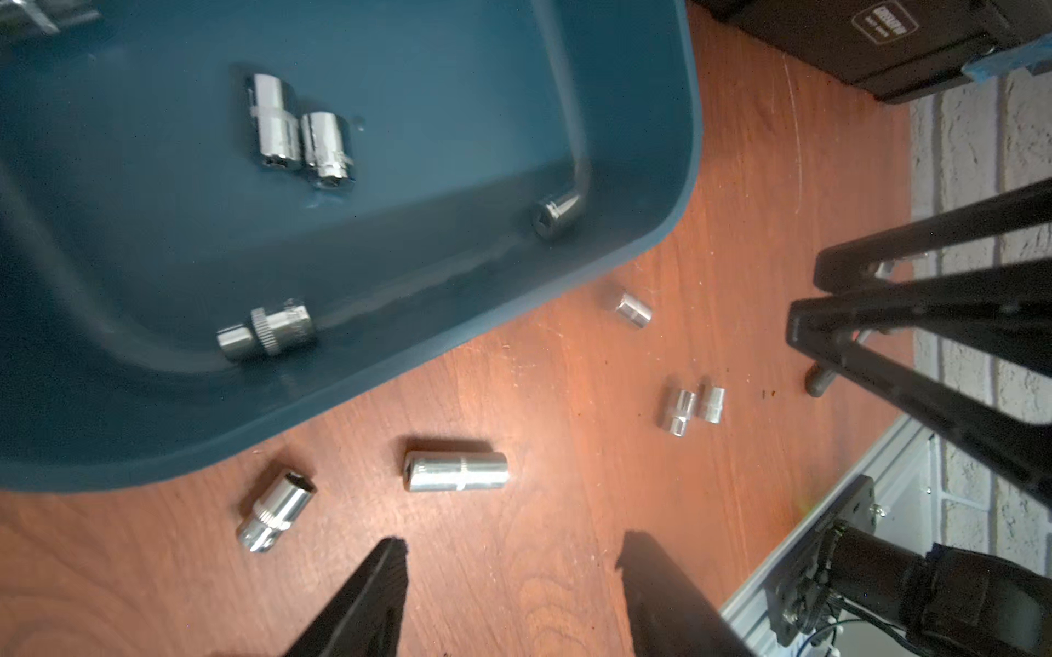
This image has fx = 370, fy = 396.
1. Which sits closer to the frame's left border: the short socket @ [685, 402] or the silver socket @ [279, 507]?
the silver socket
2. If the screen darkens row by row starting at the top, which of the silver socket @ [279, 507] or the short socket @ [685, 402] goes dark first?
the short socket
3. Which half of the frame is the better place to drop a tool that must not touch the short socket @ [685, 402], left or right?
left
4. Would the short socket @ [685, 402] need a longer hook than the silver socket @ [279, 507] to pull it in to the camera?
yes
5. Would the short socket @ [685, 402] need a longer hook than the silver socket @ [279, 507] to pull it in to the camera?
yes
